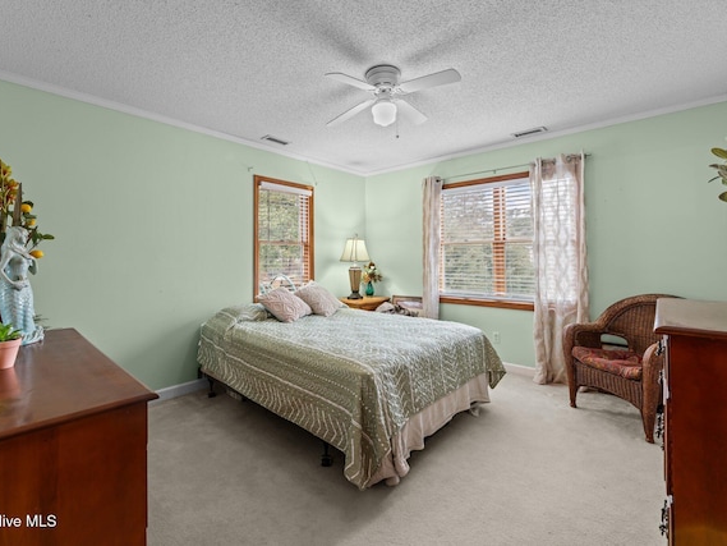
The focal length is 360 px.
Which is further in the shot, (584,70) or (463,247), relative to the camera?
(463,247)

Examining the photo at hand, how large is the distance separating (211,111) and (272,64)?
41.6 inches

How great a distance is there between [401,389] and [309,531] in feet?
2.88

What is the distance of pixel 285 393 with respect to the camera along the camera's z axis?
2450 millimetres

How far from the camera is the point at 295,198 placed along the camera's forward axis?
14.8 ft

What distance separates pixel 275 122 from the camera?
135 inches

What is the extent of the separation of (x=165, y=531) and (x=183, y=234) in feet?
8.21

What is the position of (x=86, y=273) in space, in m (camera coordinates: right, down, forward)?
(-2.26, 0.00, 2.81)

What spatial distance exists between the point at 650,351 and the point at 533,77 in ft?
7.07

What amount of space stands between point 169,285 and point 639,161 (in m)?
4.58

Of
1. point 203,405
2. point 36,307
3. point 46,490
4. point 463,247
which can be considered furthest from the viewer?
point 463,247

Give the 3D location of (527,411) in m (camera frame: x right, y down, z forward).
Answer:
(1.39, 1.18, 3.13)

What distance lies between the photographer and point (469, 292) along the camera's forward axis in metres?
4.55

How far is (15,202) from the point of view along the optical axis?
1.57 metres

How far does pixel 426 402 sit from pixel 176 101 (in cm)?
309

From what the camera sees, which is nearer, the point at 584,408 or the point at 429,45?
the point at 429,45

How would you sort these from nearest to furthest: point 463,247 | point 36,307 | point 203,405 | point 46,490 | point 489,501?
point 46,490 → point 489,501 → point 36,307 → point 203,405 → point 463,247

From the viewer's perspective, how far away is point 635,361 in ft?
9.97

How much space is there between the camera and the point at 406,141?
4056mm

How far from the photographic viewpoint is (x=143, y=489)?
954 millimetres

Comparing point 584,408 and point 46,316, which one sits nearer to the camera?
point 46,316

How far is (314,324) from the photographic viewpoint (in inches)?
129

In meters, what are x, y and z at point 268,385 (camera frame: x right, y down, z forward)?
(-0.70, 0.82, 2.60)
